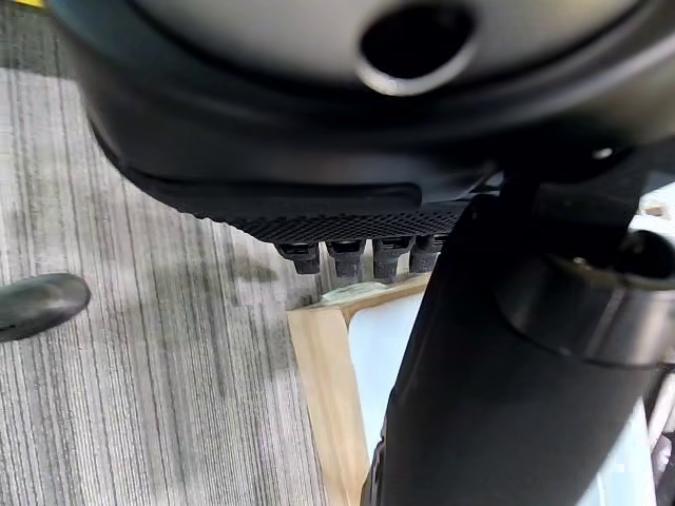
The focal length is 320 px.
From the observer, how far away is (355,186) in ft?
0.198

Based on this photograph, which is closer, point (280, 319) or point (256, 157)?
point (256, 157)

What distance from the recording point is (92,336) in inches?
16.72

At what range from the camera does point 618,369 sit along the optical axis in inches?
2.25

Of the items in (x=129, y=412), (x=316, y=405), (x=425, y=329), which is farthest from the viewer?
(x=316, y=405)

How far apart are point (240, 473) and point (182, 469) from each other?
9.1 cm

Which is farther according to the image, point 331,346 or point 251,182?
point 331,346

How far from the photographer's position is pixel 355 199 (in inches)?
2.51

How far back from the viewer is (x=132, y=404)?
0.445m

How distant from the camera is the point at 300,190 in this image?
6.2cm

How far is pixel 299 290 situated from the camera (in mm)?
604

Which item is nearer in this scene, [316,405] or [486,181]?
[486,181]

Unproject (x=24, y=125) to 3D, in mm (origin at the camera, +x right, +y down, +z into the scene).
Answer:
(-415, -178, 398)

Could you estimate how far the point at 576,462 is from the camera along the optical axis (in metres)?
0.069

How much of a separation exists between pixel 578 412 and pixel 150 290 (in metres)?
0.527

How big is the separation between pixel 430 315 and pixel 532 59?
0.052m

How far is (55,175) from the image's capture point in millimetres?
413

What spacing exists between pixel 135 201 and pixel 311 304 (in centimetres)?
32.6

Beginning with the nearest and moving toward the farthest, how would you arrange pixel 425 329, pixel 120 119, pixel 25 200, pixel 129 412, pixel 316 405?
pixel 120 119 → pixel 425 329 → pixel 25 200 → pixel 129 412 → pixel 316 405

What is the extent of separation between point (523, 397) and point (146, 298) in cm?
51.9

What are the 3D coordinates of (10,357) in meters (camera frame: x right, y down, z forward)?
(-0.411, 0.110, 0.378)

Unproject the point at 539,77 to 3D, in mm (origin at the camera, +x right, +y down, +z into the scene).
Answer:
(25, -25, 42)
